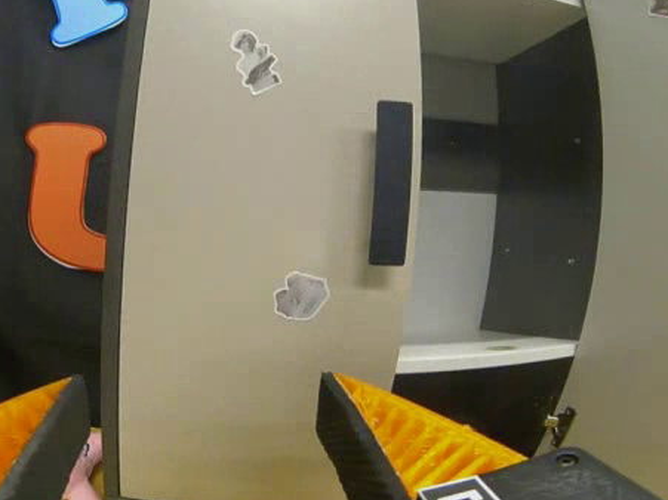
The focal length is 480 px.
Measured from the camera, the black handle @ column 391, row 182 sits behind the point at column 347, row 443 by 21.9 centimetres.
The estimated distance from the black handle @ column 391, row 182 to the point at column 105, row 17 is 68.4 centimetres.
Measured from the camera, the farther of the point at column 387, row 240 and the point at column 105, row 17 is the point at column 105, row 17.
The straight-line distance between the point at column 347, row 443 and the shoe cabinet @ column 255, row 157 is 27.8 centimetres.
